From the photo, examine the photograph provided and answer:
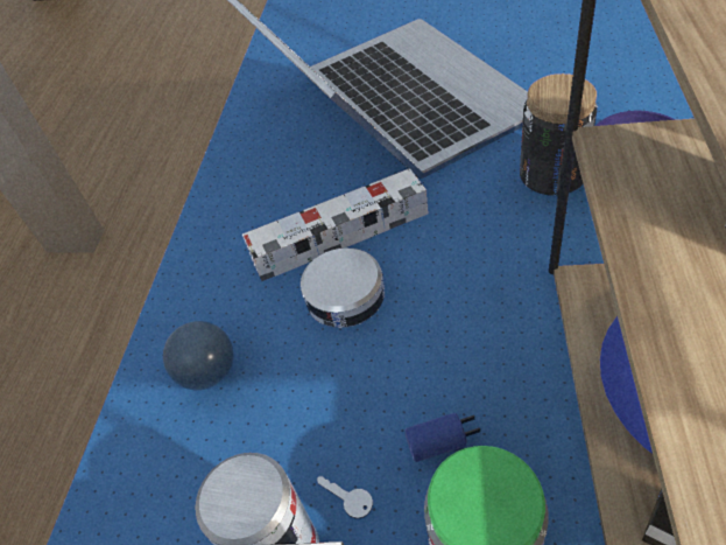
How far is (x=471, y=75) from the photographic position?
91.6 cm

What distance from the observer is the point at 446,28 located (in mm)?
1024

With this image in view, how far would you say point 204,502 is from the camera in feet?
1.484

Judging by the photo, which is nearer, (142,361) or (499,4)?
(142,361)

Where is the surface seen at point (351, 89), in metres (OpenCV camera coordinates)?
(-0.017, -0.258, 0.932)

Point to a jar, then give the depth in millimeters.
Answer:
(485, 504), 441 millimeters

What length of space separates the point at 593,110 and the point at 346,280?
12.43 inches

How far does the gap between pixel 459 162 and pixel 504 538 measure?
50.2 cm

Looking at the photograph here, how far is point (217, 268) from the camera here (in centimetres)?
76.0

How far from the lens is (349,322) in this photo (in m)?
0.672

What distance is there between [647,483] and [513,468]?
15.3 centimetres

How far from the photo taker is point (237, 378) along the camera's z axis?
66.0 cm

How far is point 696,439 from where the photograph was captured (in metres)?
0.369

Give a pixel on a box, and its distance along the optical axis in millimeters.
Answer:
[336, 224], 724 millimeters

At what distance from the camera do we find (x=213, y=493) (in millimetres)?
456

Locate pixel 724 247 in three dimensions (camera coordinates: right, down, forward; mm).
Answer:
(248, -17, 452)

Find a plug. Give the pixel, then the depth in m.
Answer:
(438, 437), 0.562 m

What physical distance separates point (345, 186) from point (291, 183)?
0.070 meters

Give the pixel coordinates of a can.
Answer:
(252, 504)

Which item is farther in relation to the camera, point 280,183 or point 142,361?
point 280,183
